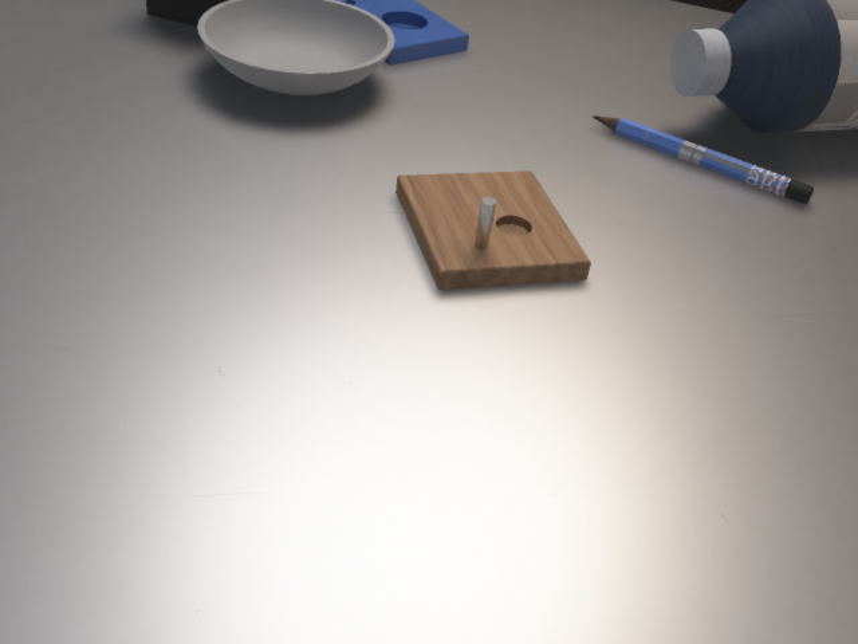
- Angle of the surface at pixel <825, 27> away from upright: 50°
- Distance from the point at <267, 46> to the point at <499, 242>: 19cm
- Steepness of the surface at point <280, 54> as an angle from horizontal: 0°
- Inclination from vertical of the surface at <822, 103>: 10°
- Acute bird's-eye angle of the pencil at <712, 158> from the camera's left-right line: 32°
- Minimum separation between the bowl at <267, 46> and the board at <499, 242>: 7cm
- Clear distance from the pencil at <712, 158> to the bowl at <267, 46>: 10cm
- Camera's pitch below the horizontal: 38°
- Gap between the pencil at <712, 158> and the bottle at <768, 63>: 2cm
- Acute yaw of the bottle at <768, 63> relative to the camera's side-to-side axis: 17°
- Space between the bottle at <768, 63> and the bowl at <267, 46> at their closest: 13cm
